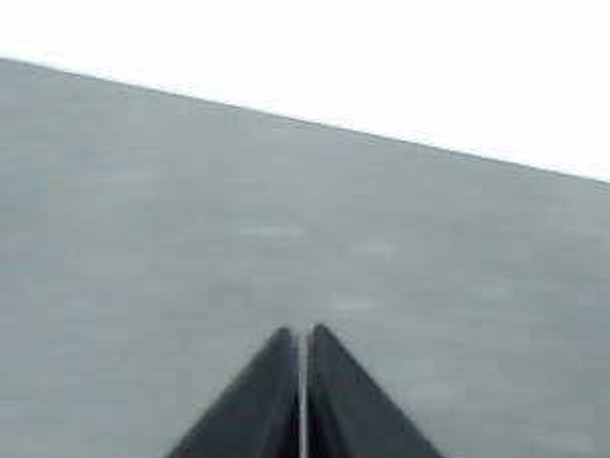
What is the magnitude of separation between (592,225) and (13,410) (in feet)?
1.653

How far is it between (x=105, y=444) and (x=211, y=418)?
365 mm

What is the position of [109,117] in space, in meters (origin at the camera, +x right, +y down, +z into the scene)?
(-0.161, -0.091, 0.745)

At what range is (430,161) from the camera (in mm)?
810

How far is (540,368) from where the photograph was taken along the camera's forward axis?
57.9 centimetres

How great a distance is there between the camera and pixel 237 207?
2.170ft

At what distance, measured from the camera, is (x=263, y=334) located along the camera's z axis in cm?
54.5

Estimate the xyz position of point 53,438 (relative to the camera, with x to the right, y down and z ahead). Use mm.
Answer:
(-118, 97, 444)

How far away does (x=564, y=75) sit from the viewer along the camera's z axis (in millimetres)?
809

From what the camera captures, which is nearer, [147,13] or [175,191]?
[175,191]

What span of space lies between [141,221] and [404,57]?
1.000 ft

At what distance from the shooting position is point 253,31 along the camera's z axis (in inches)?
30.82

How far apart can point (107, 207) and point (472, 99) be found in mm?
364

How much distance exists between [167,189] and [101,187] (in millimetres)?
47

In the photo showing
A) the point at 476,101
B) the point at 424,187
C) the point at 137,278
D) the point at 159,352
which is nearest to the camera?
the point at 159,352

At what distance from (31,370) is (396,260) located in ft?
0.889

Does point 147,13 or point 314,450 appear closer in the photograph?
point 314,450

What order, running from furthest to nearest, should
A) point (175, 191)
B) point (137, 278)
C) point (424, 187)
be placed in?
point (424, 187) → point (175, 191) → point (137, 278)

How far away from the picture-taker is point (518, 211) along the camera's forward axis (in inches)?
30.00

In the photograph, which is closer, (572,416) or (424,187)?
(572,416)

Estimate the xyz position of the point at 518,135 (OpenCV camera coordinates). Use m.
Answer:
(0.199, -0.087, 0.841)

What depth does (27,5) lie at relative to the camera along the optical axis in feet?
2.517

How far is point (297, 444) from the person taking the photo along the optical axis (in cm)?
10.9
